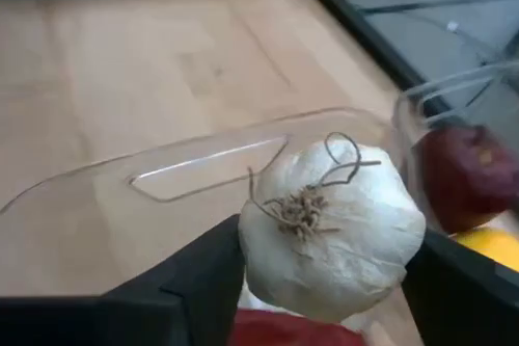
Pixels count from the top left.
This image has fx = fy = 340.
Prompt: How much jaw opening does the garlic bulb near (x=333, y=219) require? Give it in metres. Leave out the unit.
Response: 0.050

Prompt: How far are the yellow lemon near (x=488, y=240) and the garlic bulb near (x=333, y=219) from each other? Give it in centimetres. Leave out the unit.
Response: 17.6

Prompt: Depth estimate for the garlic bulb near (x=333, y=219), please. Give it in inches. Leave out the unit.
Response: 3.4

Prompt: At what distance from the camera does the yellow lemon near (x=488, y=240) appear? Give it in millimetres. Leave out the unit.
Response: 215

